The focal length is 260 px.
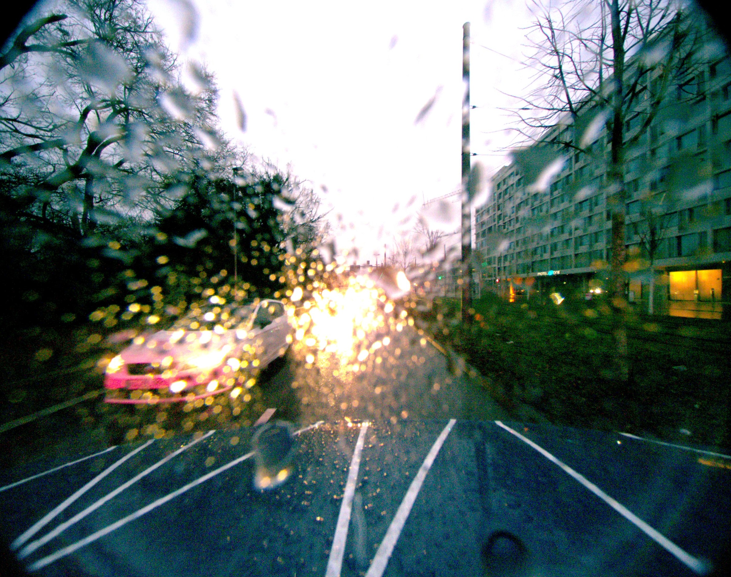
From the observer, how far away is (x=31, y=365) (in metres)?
5.53

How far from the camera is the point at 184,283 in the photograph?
12.3m

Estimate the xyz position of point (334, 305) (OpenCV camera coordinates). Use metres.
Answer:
(-2.50, 1.08, 19.43)

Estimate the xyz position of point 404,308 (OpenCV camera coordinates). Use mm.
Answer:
(2843, 1253, 19414)

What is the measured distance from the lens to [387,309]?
1981cm

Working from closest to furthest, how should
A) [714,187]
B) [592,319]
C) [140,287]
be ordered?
[140,287]
[592,319]
[714,187]

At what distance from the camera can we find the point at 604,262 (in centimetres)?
3810

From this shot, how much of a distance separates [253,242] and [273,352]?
15.3 metres

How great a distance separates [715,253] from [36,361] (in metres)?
47.5

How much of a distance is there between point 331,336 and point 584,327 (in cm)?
939

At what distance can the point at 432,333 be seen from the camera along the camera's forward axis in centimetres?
862

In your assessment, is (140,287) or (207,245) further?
(207,245)

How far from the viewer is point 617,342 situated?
7131 mm

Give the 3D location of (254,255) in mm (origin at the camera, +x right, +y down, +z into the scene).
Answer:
(-8069, -2573, 18404)

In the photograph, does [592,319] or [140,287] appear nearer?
[140,287]

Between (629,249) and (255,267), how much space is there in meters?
46.8

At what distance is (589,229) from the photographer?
40.8 m

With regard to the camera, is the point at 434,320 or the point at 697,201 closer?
the point at 434,320

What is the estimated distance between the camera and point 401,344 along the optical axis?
7791 mm

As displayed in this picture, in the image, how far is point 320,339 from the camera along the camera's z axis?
29.3 feet

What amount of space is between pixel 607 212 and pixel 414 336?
1816 inches

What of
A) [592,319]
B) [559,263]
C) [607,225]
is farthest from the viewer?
[559,263]

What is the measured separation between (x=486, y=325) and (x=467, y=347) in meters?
5.00
